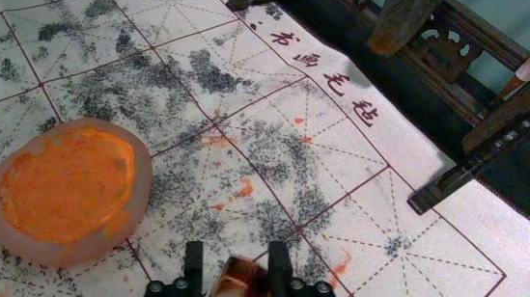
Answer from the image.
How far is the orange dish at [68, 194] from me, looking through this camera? about 23.3 cm
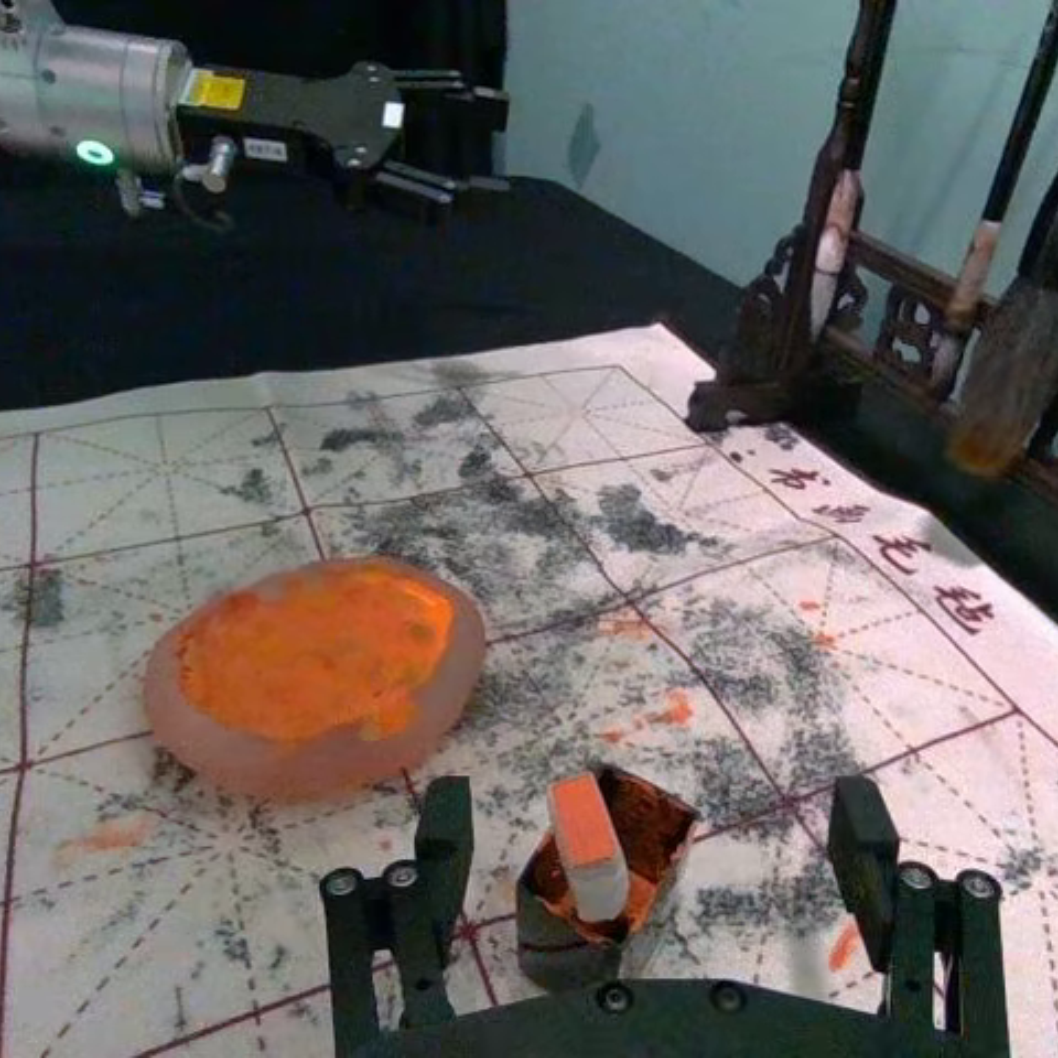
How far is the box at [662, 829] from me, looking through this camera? about 20.4 cm
